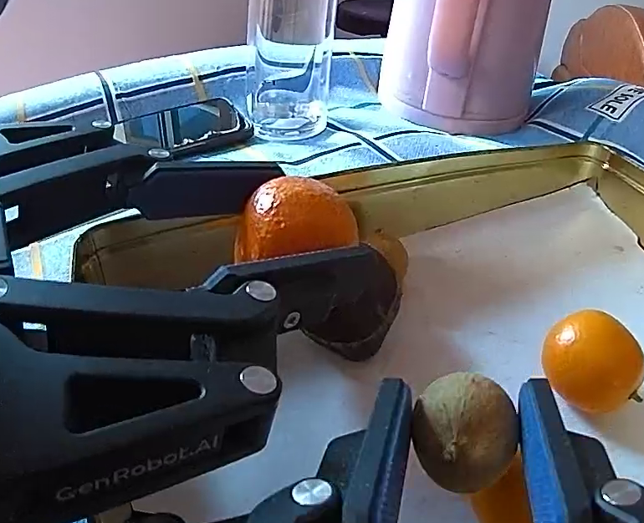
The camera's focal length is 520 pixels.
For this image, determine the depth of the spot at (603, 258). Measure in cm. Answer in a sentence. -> Relative to the camera, the spot at (603, 258) sits at a depth of 24.6 cm.
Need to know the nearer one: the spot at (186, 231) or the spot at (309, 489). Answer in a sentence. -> Out of the spot at (186, 231) and the spot at (309, 489), closest to the camera is the spot at (309, 489).
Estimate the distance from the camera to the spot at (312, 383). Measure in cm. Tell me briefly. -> The spot at (312, 383) is at a depth of 18.5 cm.
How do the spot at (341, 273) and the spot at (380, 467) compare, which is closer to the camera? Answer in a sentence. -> Of the two, the spot at (341, 273) and the spot at (380, 467), the one nearest the camera is the spot at (380, 467).
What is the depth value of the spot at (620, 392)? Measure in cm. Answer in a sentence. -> The camera is separated from the spot at (620, 392) by 15.2 cm.
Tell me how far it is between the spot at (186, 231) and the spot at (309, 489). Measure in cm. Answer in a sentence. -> A string stretched from the spot at (186, 231) to the spot at (309, 489) would measure 14.3 cm.
